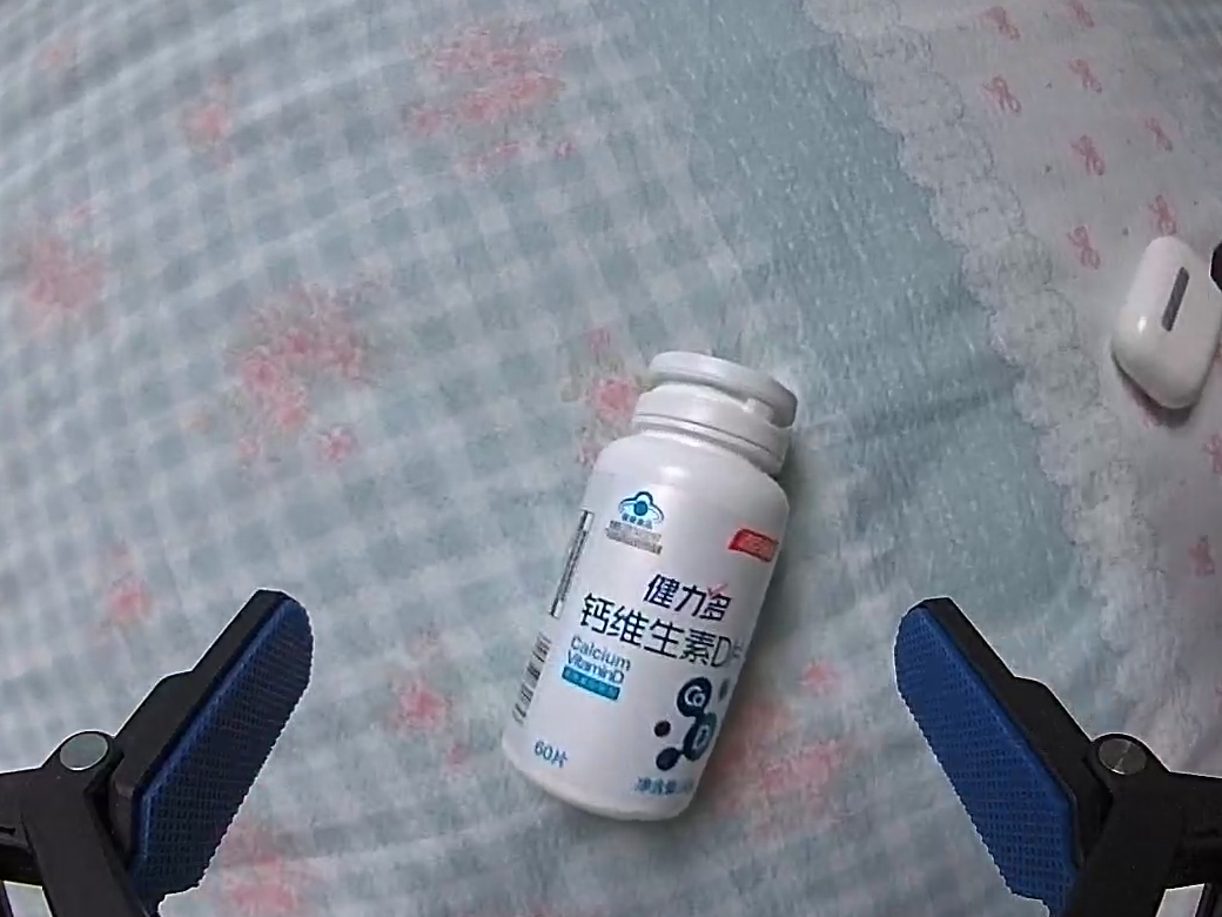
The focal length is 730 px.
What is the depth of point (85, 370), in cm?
19.4
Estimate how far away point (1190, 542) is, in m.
0.193
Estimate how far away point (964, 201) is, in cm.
21.0
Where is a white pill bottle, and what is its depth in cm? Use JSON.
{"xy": [649, 631], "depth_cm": 14.6}
